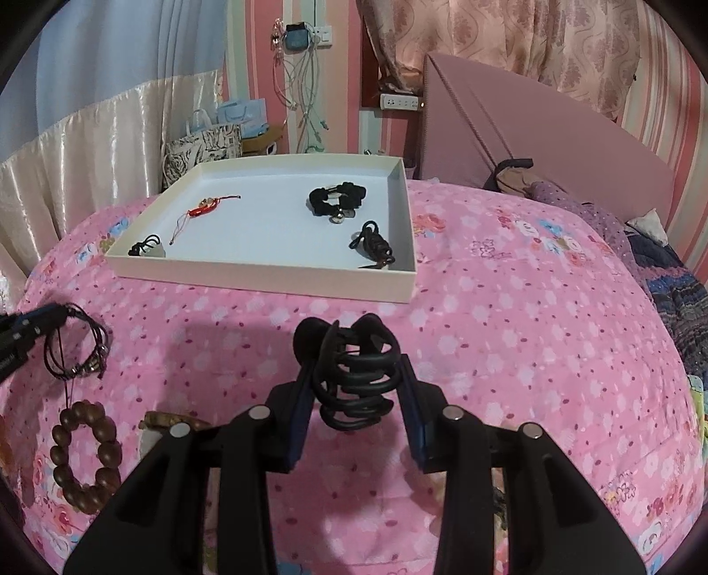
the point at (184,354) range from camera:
6.9 in
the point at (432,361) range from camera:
7.0 in
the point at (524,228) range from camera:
11.3 in
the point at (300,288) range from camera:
8.4 in
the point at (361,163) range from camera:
14.3 in
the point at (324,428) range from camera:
5.8 in
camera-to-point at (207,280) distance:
8.6 in
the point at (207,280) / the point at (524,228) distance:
14.0 in
